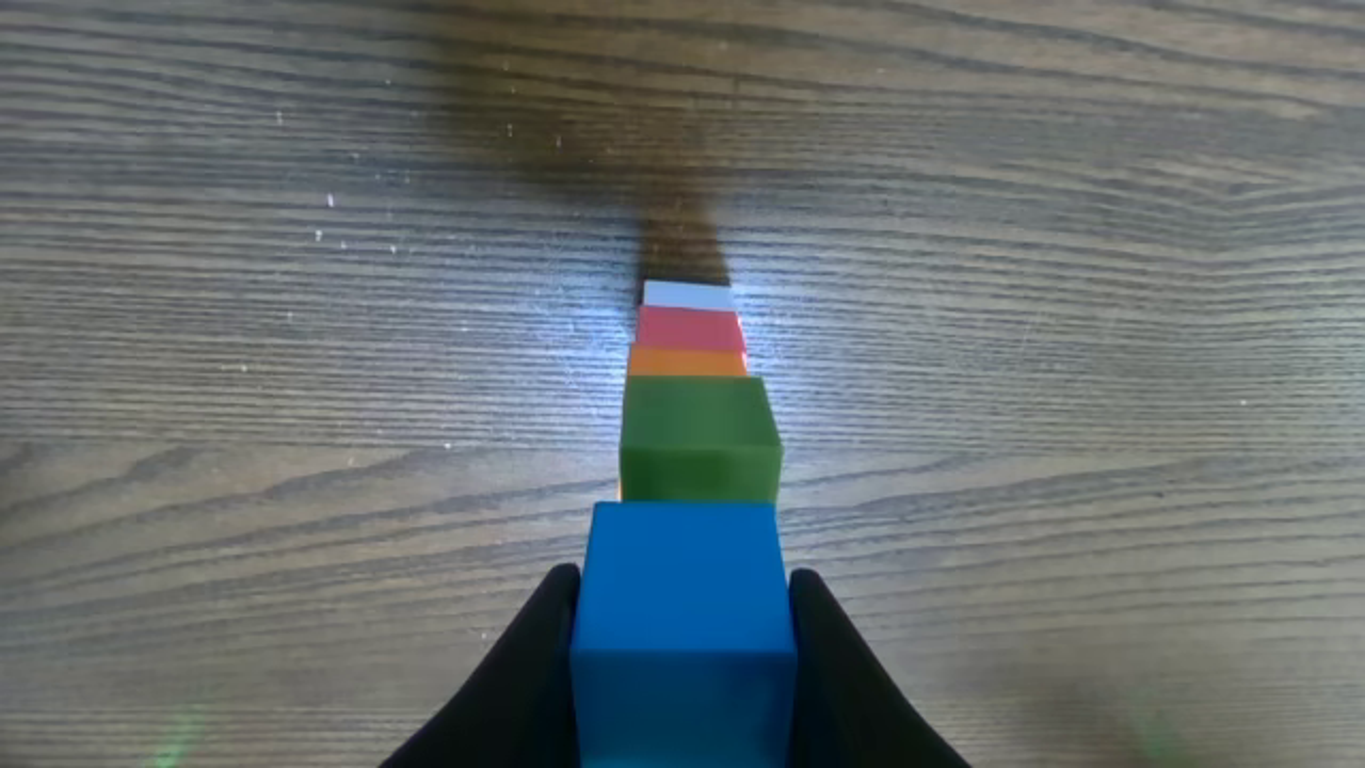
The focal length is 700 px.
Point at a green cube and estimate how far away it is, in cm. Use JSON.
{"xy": [698, 429], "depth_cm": 12.0}
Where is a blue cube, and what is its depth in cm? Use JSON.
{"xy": [685, 643], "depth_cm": 7.9}
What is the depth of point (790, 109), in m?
0.185
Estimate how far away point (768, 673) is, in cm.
7.9
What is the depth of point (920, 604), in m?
0.263
